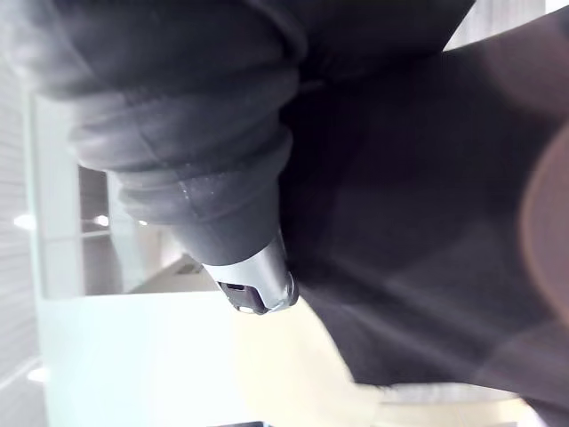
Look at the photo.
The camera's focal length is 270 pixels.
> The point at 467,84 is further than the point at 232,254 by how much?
approx. 2.3 centimetres
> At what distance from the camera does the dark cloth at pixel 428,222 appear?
approx. 8.8 centimetres
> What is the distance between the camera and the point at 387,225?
approx. 9.4 centimetres
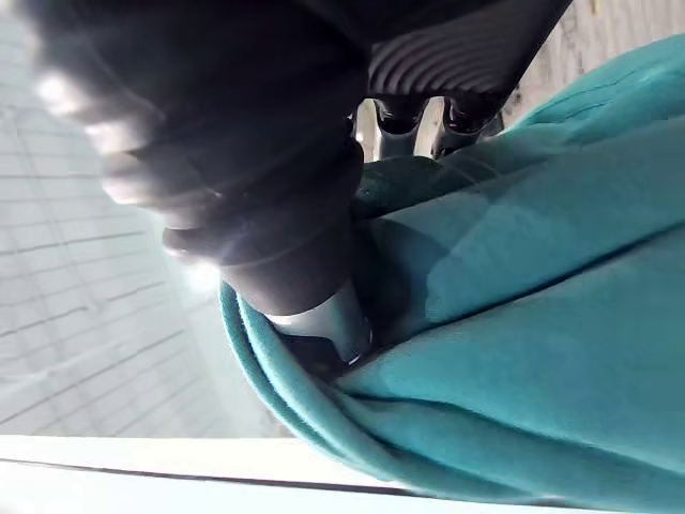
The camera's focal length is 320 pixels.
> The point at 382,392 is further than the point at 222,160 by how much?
approx. 2.1 centimetres
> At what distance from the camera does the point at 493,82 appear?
approx. 9.1 centimetres
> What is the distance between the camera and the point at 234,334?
approx. 7.0 centimetres
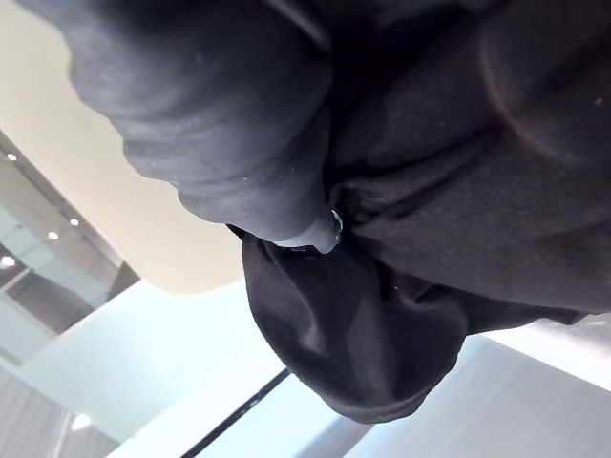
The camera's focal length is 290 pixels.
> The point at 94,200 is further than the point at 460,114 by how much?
approx. 23.3 centimetres
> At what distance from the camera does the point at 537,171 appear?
approx. 7.1 centimetres
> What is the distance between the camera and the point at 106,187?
approx. 29.2 centimetres
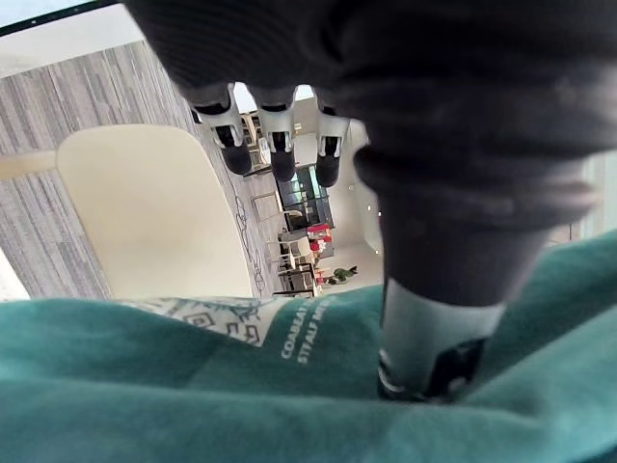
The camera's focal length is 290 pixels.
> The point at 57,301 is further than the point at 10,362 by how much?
approx. 2.7 centimetres
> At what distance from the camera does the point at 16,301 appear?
approx. 12.6 centimetres
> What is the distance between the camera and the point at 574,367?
approx. 7.0 centimetres
